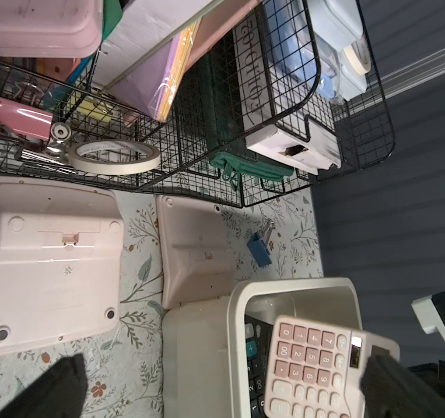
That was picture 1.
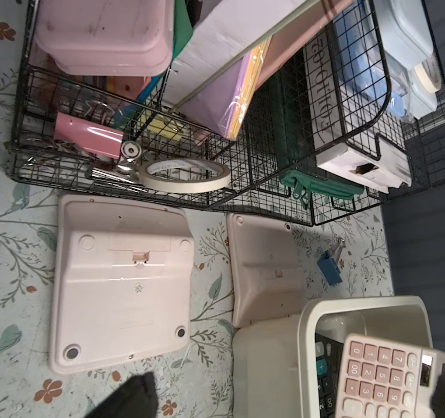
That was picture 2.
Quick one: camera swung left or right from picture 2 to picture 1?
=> Right.
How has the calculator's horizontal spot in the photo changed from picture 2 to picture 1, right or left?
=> Left.
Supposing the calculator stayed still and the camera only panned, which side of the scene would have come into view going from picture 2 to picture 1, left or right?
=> Right.
